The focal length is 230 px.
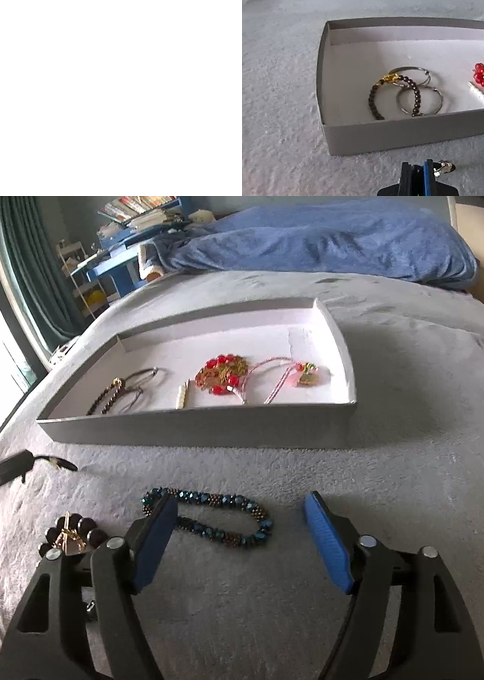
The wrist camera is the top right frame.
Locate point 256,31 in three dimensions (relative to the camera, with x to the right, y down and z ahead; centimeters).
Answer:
(-18.8, -11.2, 34.7)

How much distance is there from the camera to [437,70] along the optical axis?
25.9 centimetres

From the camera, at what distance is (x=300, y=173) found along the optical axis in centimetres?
16.2

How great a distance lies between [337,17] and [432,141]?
0.303 metres

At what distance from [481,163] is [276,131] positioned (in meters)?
0.180

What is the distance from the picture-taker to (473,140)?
0.586 feet

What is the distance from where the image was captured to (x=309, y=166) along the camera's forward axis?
0.167m

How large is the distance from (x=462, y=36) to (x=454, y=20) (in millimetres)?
31

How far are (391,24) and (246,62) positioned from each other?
20.5 centimetres

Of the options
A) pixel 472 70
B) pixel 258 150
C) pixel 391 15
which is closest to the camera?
pixel 258 150

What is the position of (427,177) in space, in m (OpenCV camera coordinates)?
(0.028, 0.037, 0.095)

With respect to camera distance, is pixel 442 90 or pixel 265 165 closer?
pixel 265 165

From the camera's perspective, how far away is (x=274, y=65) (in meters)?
0.271

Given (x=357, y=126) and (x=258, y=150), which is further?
(x=258, y=150)

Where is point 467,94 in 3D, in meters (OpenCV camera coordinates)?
(0.112, -0.005, 0.225)

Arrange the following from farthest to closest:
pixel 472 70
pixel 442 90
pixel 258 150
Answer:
pixel 472 70 > pixel 442 90 > pixel 258 150

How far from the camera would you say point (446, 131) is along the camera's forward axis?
168 millimetres

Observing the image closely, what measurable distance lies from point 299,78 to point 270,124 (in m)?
0.069

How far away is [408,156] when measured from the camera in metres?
0.171

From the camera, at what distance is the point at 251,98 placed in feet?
0.731

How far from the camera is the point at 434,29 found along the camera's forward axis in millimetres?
309

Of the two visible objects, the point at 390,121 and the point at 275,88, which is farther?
the point at 275,88

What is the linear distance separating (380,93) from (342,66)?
6.5 cm
